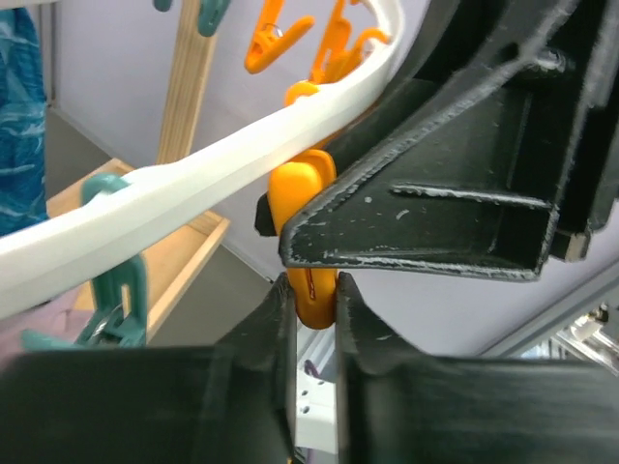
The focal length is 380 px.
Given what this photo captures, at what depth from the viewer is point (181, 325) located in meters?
0.575

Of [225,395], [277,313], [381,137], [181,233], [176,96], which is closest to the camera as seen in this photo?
[225,395]

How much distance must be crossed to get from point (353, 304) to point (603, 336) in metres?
1.147

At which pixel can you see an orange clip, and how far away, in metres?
(302,193), 0.107 metres

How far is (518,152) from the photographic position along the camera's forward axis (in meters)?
0.119

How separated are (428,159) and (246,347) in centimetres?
7.3

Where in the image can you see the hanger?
(193, 179)

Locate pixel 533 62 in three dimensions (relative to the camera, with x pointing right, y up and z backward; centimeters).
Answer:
(6.0, 4.7, -10.3)

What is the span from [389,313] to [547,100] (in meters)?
0.601

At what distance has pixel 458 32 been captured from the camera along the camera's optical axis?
0.434 ft

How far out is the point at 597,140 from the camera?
0.114m

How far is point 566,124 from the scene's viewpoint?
0.107 m

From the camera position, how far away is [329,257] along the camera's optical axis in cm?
10.8

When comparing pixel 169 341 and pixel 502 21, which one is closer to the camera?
pixel 502 21

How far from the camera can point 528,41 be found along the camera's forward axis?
3.89 inches

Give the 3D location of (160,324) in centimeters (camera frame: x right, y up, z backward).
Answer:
(-22.7, -13.5, -55.3)

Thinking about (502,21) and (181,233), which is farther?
(181,233)

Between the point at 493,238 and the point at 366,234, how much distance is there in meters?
0.048

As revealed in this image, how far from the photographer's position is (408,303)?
2.136 feet
